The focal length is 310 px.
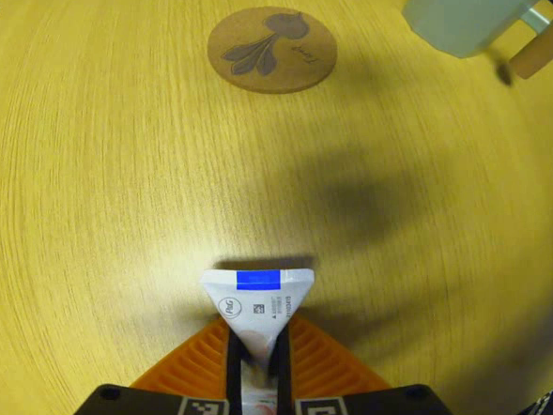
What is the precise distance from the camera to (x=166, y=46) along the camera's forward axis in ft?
0.546

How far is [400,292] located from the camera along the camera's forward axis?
0.497 ft

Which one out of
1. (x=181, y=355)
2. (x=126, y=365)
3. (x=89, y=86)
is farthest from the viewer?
(x=89, y=86)

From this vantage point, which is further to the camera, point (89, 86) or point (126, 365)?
point (89, 86)

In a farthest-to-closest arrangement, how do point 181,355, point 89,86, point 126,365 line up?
point 89,86
point 126,365
point 181,355

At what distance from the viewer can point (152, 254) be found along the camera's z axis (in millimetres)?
147

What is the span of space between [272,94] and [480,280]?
0.604ft

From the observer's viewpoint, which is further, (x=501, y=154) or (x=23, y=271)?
(x=501, y=154)

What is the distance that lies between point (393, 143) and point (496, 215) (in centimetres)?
9.0

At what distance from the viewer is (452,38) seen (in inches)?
6.39

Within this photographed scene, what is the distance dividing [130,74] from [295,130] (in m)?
0.117

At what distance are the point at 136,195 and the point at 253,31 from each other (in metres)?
0.144

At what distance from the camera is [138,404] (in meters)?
0.063

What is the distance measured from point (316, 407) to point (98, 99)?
8.36 inches

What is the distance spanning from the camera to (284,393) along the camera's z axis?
8.0 cm

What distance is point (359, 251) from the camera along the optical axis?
0.505ft

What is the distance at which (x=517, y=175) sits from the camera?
6.42 inches

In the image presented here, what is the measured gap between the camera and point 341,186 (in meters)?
0.158

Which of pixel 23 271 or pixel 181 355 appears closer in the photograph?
pixel 181 355

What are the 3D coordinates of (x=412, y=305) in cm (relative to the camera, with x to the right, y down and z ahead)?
(7.8, 6.4, 15.1)

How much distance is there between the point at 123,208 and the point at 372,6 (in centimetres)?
25.2

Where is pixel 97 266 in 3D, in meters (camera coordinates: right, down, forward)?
(-0.100, 0.038, 0.144)

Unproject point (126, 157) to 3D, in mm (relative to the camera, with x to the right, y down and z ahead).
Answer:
(-85, -32, 153)
